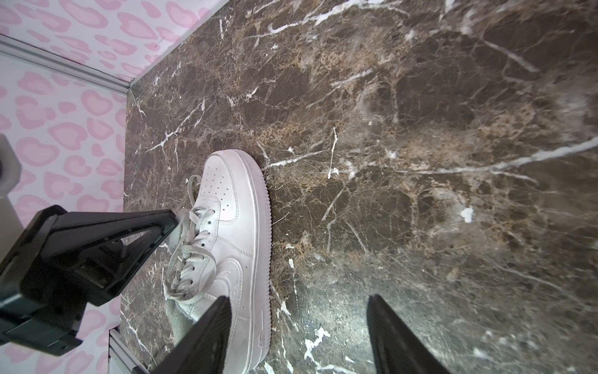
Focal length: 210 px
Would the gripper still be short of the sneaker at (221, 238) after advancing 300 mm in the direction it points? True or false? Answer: false
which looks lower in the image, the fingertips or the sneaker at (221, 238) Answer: the fingertips
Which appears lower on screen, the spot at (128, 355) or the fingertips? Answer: the spot at (128, 355)
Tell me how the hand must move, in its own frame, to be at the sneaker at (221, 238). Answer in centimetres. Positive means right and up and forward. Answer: -9.1, -7.9, 14.2
